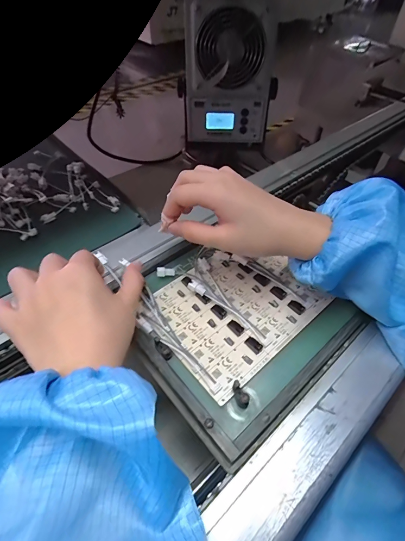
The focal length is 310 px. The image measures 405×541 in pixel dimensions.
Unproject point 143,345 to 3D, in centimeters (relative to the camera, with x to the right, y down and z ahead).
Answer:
(-5.4, 6.8, 28.5)

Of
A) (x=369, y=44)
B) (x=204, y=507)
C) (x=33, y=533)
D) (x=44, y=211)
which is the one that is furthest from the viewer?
(x=369, y=44)

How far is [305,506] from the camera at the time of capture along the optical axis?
210 mm

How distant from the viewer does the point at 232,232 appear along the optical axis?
26.8 centimetres

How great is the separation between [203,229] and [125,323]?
10.7 centimetres

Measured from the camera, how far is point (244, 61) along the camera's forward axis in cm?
49.6

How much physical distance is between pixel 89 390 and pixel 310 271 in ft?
0.64

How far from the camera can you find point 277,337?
30.2 centimetres

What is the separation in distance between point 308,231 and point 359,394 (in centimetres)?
14.4

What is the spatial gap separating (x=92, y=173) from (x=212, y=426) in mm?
389

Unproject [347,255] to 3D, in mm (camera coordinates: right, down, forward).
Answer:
(113, -11, 237)

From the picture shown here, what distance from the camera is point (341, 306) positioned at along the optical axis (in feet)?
1.06

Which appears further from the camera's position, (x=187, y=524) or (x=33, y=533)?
(x=187, y=524)

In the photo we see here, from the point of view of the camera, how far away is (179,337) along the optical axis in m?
0.30

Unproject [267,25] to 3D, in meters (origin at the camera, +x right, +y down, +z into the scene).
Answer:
(0.101, -0.376, 0.464)

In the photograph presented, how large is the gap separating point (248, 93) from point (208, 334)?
44.5 cm

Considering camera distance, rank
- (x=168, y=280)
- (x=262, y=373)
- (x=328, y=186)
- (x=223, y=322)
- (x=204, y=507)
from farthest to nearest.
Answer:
1. (x=328, y=186)
2. (x=168, y=280)
3. (x=223, y=322)
4. (x=262, y=373)
5. (x=204, y=507)

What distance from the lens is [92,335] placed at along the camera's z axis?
0.687 ft

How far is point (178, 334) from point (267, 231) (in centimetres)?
13.0

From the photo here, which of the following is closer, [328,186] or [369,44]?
[328,186]

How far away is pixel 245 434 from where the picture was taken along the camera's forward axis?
241 mm

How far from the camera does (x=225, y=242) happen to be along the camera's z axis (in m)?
0.27

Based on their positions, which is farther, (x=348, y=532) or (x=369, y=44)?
(x=369, y=44)
